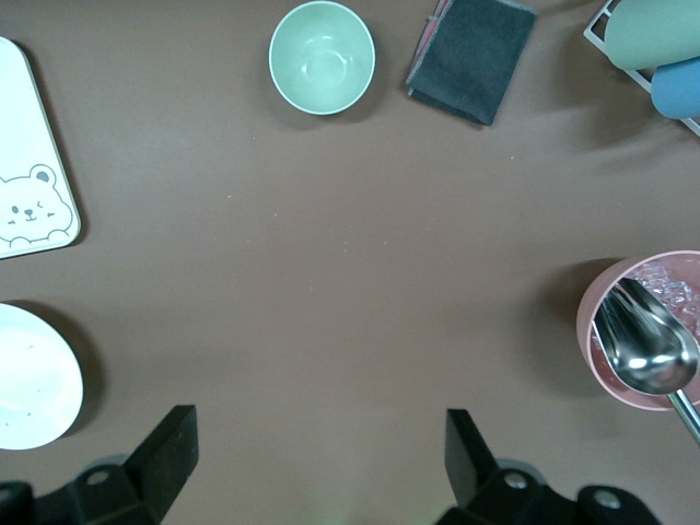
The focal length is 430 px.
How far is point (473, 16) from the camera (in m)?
0.497
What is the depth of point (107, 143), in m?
0.554
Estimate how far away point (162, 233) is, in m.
0.577
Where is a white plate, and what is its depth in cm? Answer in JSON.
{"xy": [39, 371], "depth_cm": 61.6}
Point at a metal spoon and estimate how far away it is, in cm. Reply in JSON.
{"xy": [652, 352], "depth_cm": 51.2}
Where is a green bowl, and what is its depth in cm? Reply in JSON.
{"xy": [322, 46], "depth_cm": 50.8}
